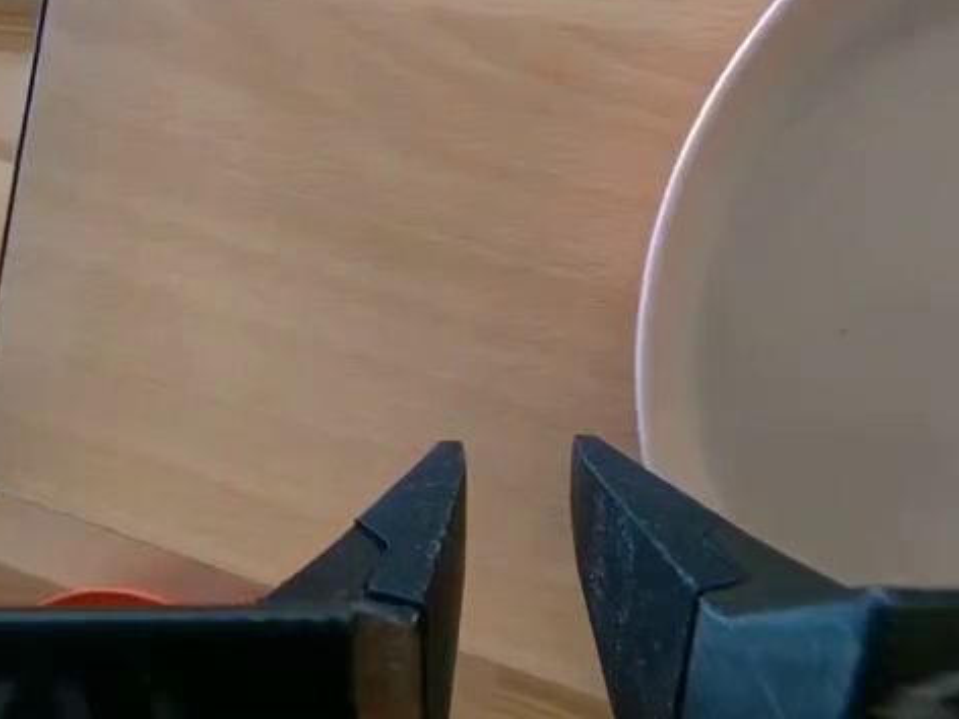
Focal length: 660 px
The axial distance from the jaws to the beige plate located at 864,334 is 3.3 cm.
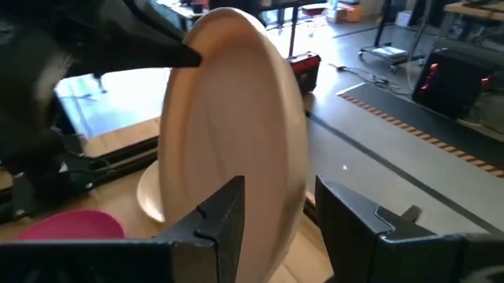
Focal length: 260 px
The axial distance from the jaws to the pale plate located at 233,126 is 8.0 cm.
